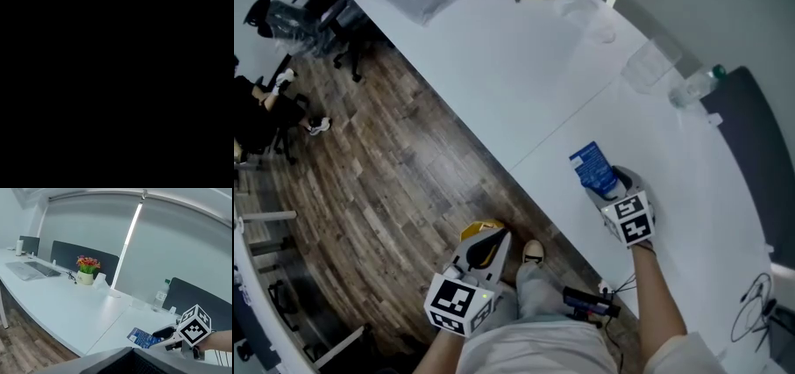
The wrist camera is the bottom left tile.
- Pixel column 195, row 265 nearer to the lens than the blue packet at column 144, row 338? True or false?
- False.
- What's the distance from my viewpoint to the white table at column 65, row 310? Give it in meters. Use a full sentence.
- The white table at column 65, row 310 is at a depth of 0.365 metres.
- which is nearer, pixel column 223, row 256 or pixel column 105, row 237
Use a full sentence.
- Weighing pixel column 223, row 256 against pixel column 105, row 237 for camera distance, the nearer is pixel column 223, row 256.
